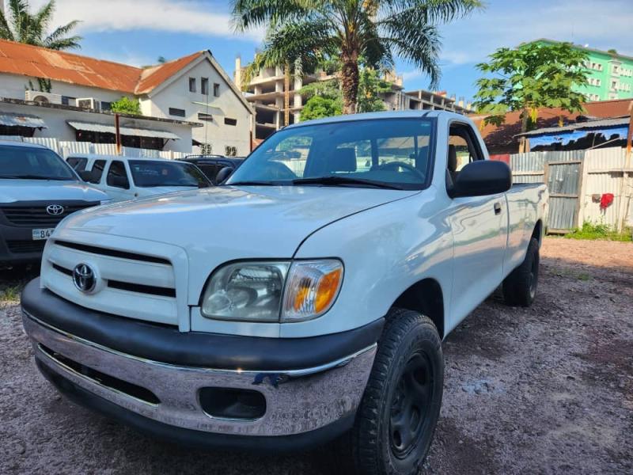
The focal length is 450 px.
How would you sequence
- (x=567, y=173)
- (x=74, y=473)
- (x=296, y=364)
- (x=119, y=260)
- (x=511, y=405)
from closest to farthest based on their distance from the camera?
(x=296, y=364)
(x=119, y=260)
(x=74, y=473)
(x=511, y=405)
(x=567, y=173)

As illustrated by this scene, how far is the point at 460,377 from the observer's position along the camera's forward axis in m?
3.11

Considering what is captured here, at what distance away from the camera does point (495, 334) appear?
13.0ft

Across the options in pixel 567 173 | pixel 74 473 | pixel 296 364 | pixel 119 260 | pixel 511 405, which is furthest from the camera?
pixel 567 173

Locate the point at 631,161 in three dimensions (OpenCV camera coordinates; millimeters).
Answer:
(7186, -1740, 10156)

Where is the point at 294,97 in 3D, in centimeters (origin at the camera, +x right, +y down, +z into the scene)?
(-301, -1930, 6159)

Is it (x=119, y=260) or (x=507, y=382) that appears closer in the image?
(x=119, y=260)

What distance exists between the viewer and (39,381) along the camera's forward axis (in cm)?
291

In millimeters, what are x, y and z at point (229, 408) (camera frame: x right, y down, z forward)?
(-305, 601, 1570)

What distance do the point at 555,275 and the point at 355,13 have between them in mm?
8827

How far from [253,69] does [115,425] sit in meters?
12.9

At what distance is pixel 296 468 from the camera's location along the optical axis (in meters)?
2.11

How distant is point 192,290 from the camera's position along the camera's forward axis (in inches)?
61.6

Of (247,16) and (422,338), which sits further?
(247,16)

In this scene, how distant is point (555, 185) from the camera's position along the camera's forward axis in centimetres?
1130

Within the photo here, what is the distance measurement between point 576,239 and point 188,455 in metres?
10.7

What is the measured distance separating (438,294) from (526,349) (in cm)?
187

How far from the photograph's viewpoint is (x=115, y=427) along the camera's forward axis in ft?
7.91

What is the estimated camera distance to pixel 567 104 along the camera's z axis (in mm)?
18484

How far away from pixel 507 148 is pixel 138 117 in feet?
63.2

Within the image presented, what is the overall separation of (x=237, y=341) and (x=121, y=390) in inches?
23.4

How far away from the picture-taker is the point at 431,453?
89.5 inches

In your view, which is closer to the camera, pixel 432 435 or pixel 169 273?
pixel 169 273
